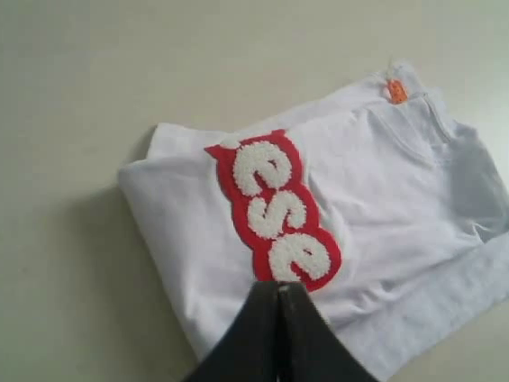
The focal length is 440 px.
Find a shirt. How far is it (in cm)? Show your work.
Position in the image: (395, 207)
Edge pixels: (287, 112), (401, 367)
Size in pixels = sqrt((401 - 287)**2 + (367 - 112)**2) = 279 px
Real size ~ 23.3 cm
Depth = focal length * real size / size in pixels = 440 * 23.3 / 279 = 36.7 cm
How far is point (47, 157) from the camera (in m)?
0.342
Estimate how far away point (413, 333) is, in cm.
35.0
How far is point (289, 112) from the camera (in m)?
0.409
